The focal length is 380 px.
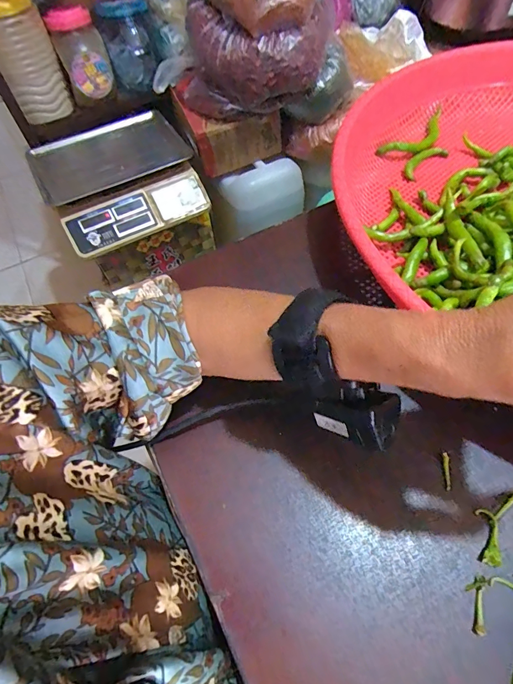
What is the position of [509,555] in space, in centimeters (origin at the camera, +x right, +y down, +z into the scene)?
(16.3, 13.8, 24.3)

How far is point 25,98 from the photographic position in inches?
35.25

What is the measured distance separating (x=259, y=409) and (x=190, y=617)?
0.134m

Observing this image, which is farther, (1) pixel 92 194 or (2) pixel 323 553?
(1) pixel 92 194

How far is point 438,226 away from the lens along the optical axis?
0.358 metres

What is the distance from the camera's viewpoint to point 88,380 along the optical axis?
8.46 inches

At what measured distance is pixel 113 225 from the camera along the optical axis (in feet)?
2.680

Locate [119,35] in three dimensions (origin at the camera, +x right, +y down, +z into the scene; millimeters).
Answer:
(-341, -765, 940)

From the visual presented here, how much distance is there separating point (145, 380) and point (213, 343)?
0.157 ft

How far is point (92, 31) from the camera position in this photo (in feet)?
2.672

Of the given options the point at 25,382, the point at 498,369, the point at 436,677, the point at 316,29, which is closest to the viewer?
the point at 498,369

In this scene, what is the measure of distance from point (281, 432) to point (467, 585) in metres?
0.148

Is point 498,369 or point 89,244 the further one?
point 89,244

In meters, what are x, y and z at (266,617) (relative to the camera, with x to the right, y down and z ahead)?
(0.006, 0.170, 0.232)

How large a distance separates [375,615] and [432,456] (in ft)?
0.358

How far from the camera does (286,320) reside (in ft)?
0.665

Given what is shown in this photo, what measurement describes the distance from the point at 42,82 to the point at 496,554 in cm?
116.4

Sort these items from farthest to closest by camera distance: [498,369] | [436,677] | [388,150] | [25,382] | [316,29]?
[316,29], [388,150], [436,677], [25,382], [498,369]

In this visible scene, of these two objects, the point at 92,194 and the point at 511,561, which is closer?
the point at 511,561

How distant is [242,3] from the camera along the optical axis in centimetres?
72.5

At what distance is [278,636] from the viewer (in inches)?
8.93

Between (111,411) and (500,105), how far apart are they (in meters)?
0.583

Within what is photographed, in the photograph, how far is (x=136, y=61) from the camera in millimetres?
963
